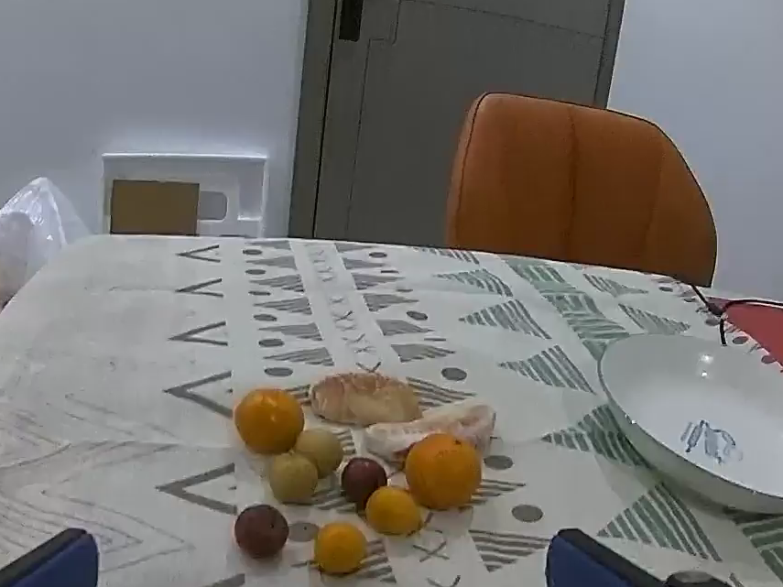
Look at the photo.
Which way would a fan aimed from the dark red-brown round fruit at (258, 527) at the small orange fruit at (441, 470) push the air, left or right as seen by the camera?

right

If the image were flipped only top to bottom, which side of the dark red-brown round fruit at (258, 527) would the small orange fruit at (441, 470) be on, left or right?

right

